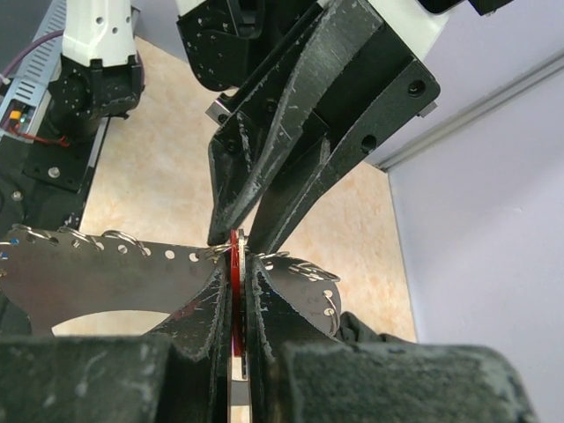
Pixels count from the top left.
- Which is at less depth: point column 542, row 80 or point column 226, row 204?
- The nearer to the camera, of point column 542, row 80 and point column 226, row 204, is point column 226, row 204.
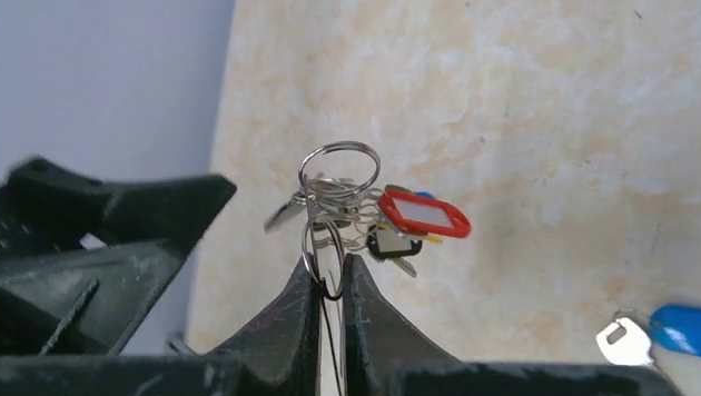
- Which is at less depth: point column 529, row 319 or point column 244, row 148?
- The nearer to the camera, of point column 529, row 319 and point column 244, row 148, is point column 529, row 319.
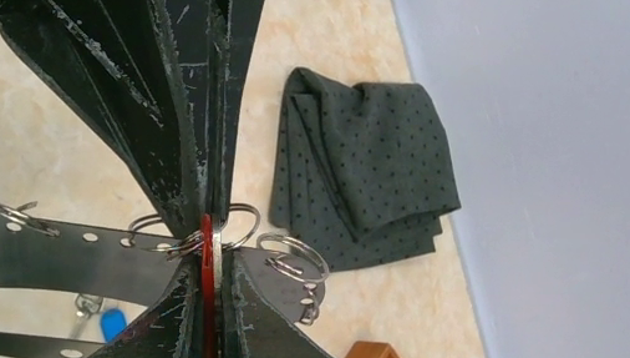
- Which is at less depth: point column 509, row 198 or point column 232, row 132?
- The nearer to the camera, of point column 509, row 198 and point column 232, row 132, is point column 232, row 132.
